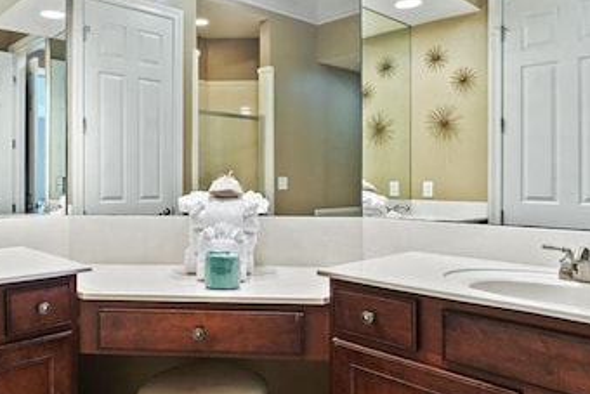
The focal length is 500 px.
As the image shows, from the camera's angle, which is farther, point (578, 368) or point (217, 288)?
point (217, 288)

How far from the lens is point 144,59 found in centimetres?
205

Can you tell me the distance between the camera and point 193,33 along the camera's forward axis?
2052mm

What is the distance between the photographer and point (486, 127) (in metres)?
1.86

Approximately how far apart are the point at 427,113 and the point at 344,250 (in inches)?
24.4

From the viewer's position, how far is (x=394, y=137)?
204 cm

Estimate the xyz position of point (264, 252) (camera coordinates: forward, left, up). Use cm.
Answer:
(211, 14, -23)

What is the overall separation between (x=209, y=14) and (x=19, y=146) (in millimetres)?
966

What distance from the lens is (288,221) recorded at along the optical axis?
6.88ft

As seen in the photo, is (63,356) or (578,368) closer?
(578,368)

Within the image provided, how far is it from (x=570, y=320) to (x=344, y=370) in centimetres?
63

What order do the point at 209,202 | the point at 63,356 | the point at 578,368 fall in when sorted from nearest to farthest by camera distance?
1. the point at 578,368
2. the point at 63,356
3. the point at 209,202

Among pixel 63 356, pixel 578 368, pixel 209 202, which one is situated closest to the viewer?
pixel 578 368

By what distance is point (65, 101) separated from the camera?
197cm

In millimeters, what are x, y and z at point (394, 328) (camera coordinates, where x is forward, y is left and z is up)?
(1443, -259, -362)

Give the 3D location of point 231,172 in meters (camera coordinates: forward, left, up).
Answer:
(2.07, 0.28, 0.10)

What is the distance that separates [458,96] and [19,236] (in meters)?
1.78

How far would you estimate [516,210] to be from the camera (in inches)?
70.6

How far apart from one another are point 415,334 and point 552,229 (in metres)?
0.63

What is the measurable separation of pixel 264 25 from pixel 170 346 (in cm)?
135

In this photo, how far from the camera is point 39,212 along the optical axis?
1915 millimetres

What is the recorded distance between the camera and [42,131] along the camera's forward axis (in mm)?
1917
